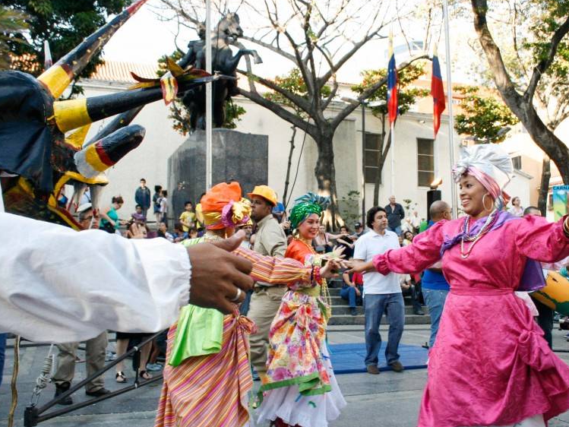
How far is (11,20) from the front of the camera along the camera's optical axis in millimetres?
4288

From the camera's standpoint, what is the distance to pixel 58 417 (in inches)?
227

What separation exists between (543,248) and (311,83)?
1842cm

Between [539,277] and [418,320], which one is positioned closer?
[539,277]

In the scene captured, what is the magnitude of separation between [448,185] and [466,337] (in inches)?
893

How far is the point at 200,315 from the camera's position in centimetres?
415

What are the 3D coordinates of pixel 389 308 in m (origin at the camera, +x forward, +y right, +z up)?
(8.33, 1.43, -1.30)

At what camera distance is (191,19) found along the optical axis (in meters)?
19.7

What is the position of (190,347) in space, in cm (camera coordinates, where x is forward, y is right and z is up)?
(411, -63, -89)

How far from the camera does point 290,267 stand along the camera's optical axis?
449cm

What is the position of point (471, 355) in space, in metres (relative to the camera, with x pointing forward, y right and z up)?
(3.47, 1.07, -0.81)

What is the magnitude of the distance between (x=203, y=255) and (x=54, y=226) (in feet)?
0.97

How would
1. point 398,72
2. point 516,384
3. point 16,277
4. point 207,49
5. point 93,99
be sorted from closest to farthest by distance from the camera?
point 16,277, point 93,99, point 516,384, point 207,49, point 398,72

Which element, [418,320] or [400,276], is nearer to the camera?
[400,276]

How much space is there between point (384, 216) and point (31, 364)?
5.06 metres

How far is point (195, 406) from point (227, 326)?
60cm

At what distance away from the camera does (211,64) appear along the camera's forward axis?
13116 mm

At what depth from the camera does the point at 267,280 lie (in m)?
4.47

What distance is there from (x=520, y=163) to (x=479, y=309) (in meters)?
35.0

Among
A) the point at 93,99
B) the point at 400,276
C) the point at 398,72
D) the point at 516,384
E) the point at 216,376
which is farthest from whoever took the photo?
the point at 398,72

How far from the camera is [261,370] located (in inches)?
206

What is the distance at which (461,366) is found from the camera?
11.4 feet
